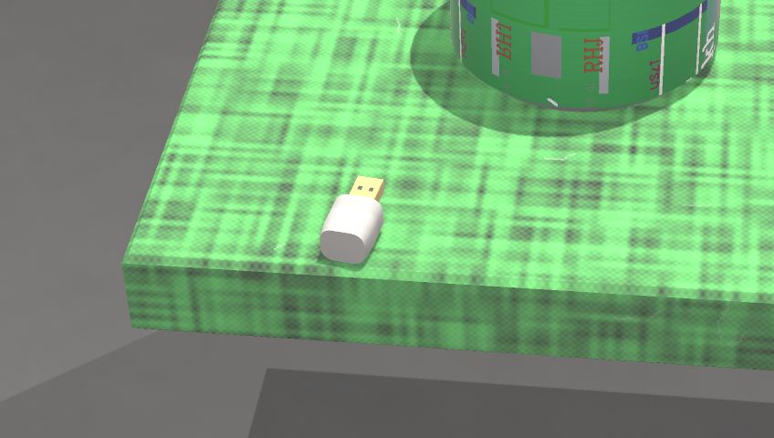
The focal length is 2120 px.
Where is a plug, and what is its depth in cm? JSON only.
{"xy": [353, 222], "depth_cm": 61.9}
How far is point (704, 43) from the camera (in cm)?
67.4
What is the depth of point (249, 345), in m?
1.55
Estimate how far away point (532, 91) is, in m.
0.67
